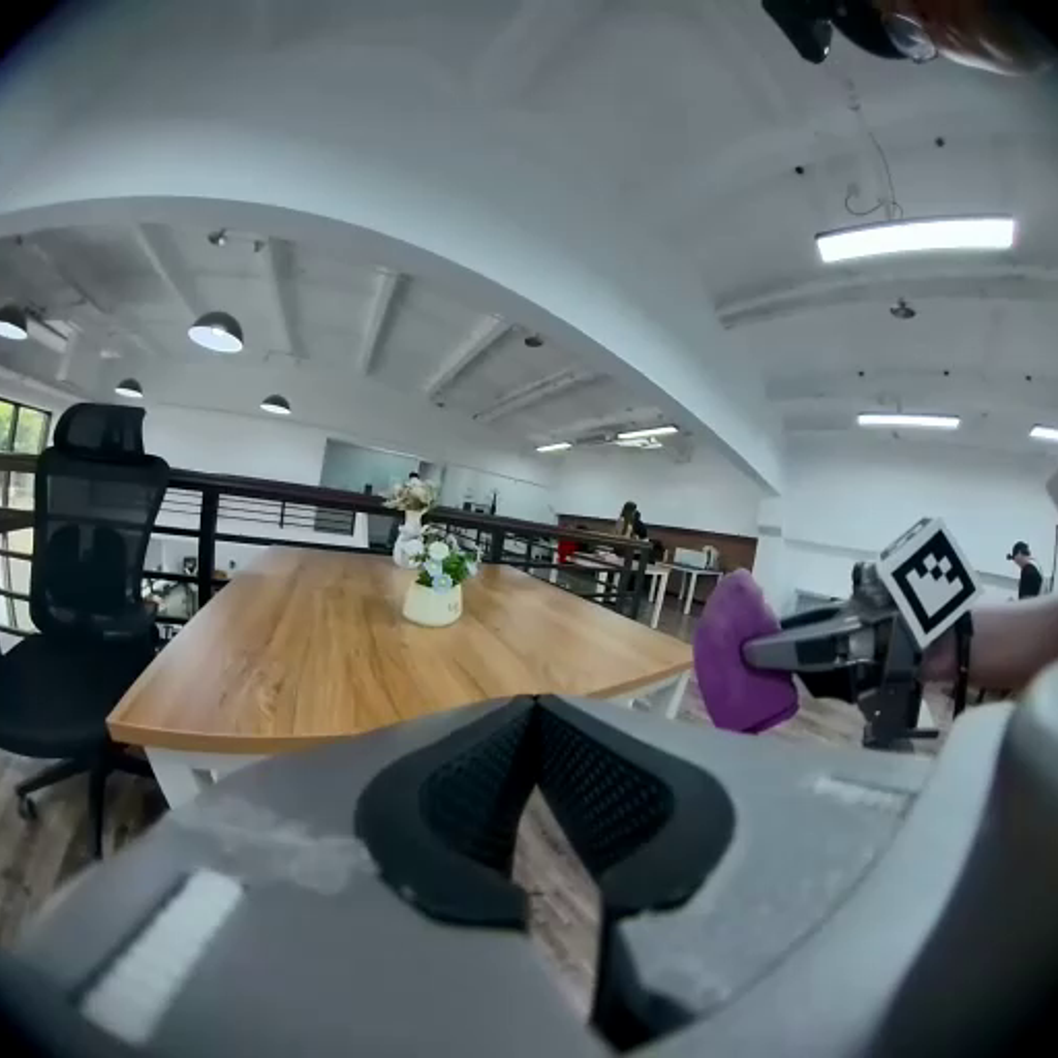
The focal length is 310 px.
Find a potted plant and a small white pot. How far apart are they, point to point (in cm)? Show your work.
Potted plant: pixel (441, 563), depth ≈ 56.1 cm
Small white pot: pixel (430, 608), depth ≈ 58.1 cm
Offset in the image plane ≈ 9.5 cm
Depth offset = 58.1 - 56.1 = 2.0 cm
Distance = √(offset in the image plane² + depth offset²) = √(9.5² + 2.0²) = 9.7 cm
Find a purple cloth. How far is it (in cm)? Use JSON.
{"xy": [749, 699], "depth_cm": 21.7}
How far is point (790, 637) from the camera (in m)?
0.195
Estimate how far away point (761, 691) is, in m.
0.210
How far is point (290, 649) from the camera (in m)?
0.372
